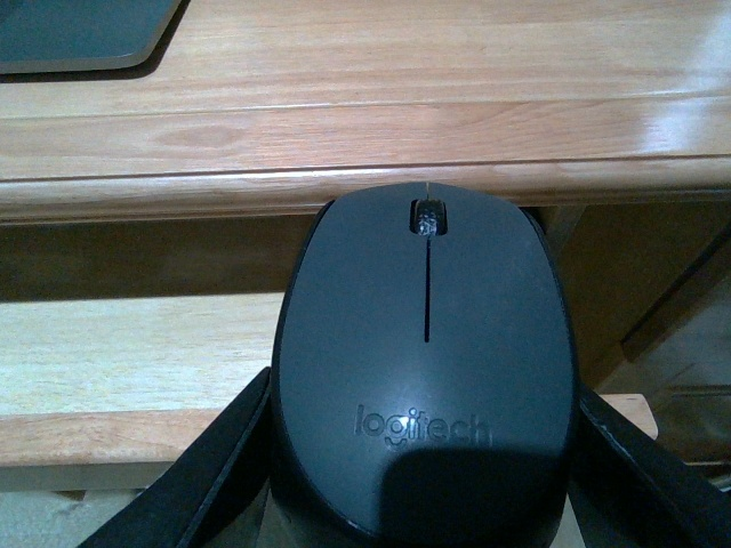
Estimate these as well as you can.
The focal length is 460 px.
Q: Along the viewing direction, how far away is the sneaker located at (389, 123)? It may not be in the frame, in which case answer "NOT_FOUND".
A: NOT_FOUND
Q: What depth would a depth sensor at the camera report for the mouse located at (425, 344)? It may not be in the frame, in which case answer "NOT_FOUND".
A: 8.0 cm
